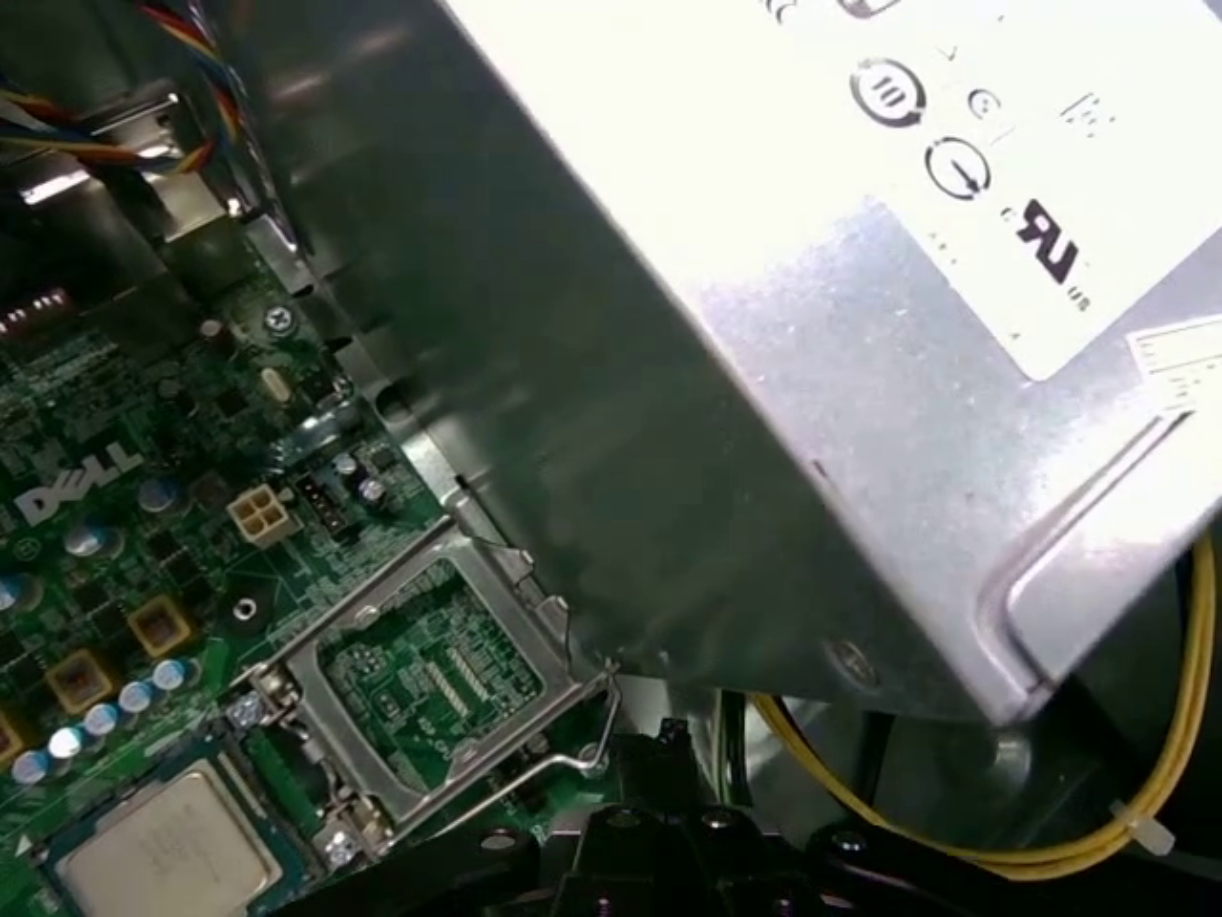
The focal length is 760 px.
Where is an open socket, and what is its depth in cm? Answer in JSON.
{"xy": [426, 679], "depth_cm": 17.7}
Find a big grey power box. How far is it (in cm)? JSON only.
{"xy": [804, 363], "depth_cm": 5.3}
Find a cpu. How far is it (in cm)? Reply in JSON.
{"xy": [161, 856], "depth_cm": 15.2}
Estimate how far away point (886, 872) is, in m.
0.10
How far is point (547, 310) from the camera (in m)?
0.07
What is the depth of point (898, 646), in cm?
5.5
